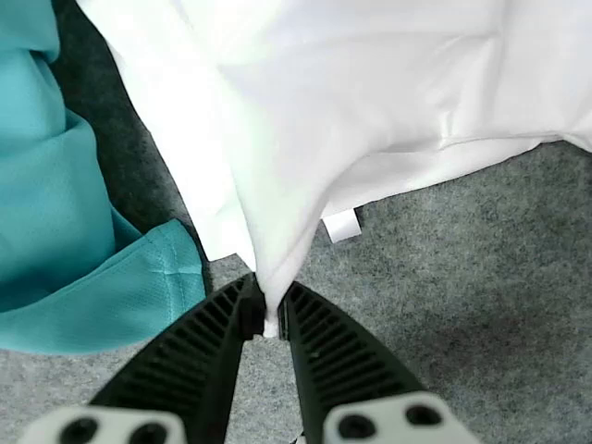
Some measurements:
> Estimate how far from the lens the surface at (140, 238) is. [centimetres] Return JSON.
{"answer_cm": 17.5}
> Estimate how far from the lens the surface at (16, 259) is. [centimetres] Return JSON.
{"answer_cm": 14.4}
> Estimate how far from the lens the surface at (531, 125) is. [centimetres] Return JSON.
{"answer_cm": 16.0}
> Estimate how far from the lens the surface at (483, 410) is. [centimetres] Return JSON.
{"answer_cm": 22.0}
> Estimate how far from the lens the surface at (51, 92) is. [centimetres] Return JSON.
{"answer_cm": 14.6}
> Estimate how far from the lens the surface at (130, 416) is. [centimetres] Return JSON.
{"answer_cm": 7.4}
